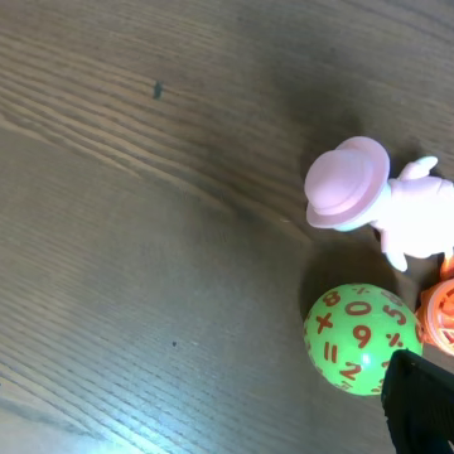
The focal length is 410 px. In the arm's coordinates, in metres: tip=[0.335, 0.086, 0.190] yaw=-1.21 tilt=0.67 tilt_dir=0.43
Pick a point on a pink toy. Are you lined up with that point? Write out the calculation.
Pink toy: pixel (419, 209)
Where the gripper would land if it went straight down: (193, 335)
Error right in the picture: about 0.144 m
Error up in the picture: about 0.080 m
Picture right, in the arm's axes = (cos(yaw), sin(yaw)) = (cos(-1.21), sin(-1.21)) = (0.353, -0.936)
Picture up, in the arm's axes = (-sin(yaw), cos(yaw)) = (0.936, 0.353)
Move = error right * picture right + error up * picture up = 0.144 * (0.353, -0.936) + 0.080 * (0.936, 0.353) = (0.126, -0.107) m
New position = tip + move = (0.335, 0.086) + (0.126, -0.107) = (0.461, -0.021) m
Length of the move = sqrt(0.126^2 + (-0.107)^2) = 0.165 m
Lined up (within 0.02 m)? 0.165 >= 0.02, so no
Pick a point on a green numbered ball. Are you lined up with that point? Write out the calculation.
Green numbered ball: pixel (360, 320)
Where the gripper would land if it went straight down: (193, 335)
Error right in the picture: about 0.093 m
Error up in the picture: about 0.012 m
Picture right, in the arm's axes = (cos(yaw), sin(yaw)) = (cos(-1.21), sin(-1.21)) = (0.353, -0.936)
Picture up, in the arm's axes = (-sin(yaw), cos(yaw)) = (0.936, 0.353)
Move = error right * picture right + error up * picture up = 0.093 * (0.353, -0.936) + 0.012 * (0.936, 0.353) = (0.044, -0.083) m
New position = tip + move = (0.335, 0.086) + (0.044, -0.083) = (0.379, 0.003) m
Length of the move = sqrt(0.044^2 + (-0.083)^2) = 0.094 m
Lined up (within 0.02 m)? 0.094 >= 0.02, so no
